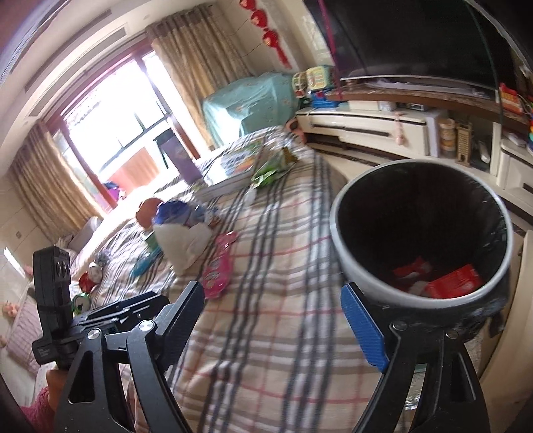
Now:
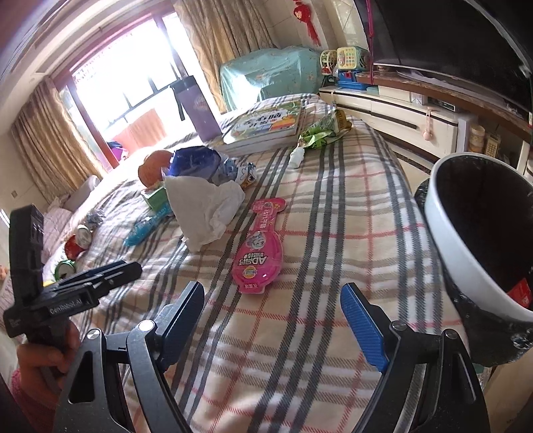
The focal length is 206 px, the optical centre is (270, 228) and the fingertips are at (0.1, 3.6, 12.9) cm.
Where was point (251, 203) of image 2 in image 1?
[216, 237]
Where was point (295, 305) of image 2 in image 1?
[237, 303]
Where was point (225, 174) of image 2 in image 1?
[196, 218]
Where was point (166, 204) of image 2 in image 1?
[158, 244]
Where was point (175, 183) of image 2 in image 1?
[160, 229]
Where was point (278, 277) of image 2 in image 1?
[228, 286]
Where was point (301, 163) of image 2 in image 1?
[254, 200]
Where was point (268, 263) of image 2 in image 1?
[221, 277]
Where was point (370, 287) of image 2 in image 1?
[286, 288]
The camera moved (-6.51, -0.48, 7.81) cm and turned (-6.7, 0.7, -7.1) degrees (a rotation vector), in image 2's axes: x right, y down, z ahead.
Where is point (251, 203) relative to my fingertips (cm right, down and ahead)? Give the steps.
Same point in image 1: (216, 237)
Lens distortion: small
With the camera's turn undone = (216, 237) rotated by (6.7, -0.7, 7.1) degrees = (214, 206)
Shift in x = 214 - 251 = -37 px
Pixels from centre = 214 - 270 = -56 px
Depth = (focal length * move right - pixels from centre * move ahead) / shift = (206 * (-6.51) - (-56) * 7.81) / (-37) = (-1341.06 - (-437.36)) / (-37) = -903.7 / (-37) = 24.4 cm
Right of the camera ≈ -2.4 cm
Down from the camera ≈ -3.0 cm
Offset = (right, down, depth) - fingertips = (-2.4, -3.0, 24.4) - (0.1, 3.6, 12.9) = (-2.5, -6.6, 11.5) cm
Would closing now pinch that exact spot? no
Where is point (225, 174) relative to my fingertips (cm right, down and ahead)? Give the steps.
Same point in image 1: (196, 218)
Lens distortion: too large to triangulate
Depth ≈ 22.9 cm
Right of the camera ≈ -5.2 cm
Down from the camera ≈ -6.3 cm
Offset = (right, down, depth) - fingertips = (-5.2, -6.3, 22.9) - (0.1, 3.6, 12.9) = (-5.3, -9.9, 10.0) cm
Would closing now pinch that exact spot? no
